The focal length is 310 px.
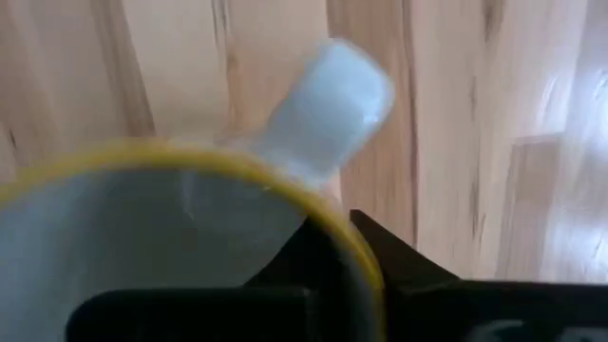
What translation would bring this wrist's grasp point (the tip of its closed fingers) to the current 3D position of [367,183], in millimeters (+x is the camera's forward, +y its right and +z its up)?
(60, 21, 12)

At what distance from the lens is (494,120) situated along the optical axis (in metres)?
0.167

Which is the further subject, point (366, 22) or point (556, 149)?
point (556, 149)

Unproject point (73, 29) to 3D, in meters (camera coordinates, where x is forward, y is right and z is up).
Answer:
(0.129, -0.100, 0.060)

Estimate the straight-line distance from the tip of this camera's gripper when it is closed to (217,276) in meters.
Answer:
0.066

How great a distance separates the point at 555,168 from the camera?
0.182 metres

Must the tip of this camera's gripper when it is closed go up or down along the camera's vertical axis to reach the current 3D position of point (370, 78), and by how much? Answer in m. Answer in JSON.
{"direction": "up", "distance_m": 0.064}

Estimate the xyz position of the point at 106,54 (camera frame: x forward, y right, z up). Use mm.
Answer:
(134, -89, 52)

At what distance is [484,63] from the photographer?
15.6 cm

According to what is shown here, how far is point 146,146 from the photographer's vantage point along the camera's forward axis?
14.7 cm

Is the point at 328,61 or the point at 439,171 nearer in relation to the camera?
the point at 328,61

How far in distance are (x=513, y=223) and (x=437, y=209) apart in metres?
0.054

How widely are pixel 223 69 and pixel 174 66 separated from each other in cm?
2.2

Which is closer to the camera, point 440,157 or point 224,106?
point 224,106

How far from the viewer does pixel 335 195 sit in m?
0.169

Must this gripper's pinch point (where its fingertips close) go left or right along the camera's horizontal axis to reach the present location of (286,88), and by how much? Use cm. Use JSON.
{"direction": "left", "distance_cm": 2.2}

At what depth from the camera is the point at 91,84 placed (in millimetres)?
137

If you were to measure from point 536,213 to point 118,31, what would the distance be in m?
0.247

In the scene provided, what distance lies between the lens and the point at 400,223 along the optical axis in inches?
7.10

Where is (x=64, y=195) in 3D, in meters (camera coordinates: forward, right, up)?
(0.141, -0.114, -0.011)

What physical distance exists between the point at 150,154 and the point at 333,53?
0.098 metres

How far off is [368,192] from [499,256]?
10.3 cm

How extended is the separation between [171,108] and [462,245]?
7.21 inches

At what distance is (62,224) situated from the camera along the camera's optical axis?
5.65 inches

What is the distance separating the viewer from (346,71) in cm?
14.5
